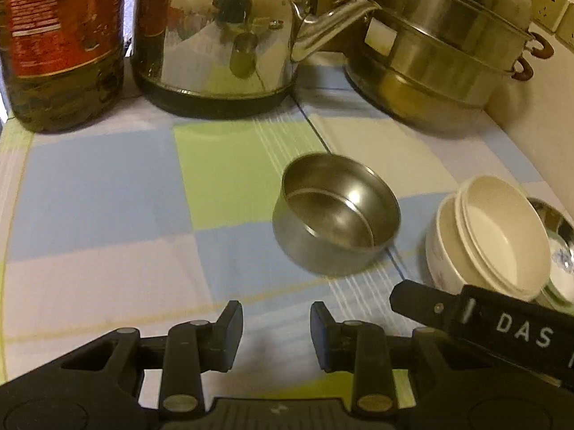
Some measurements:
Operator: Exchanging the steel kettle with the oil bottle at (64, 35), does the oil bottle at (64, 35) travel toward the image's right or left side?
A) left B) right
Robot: B
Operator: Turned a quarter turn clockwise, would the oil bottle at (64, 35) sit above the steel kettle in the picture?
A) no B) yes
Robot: B
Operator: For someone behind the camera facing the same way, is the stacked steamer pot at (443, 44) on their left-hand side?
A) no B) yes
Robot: A
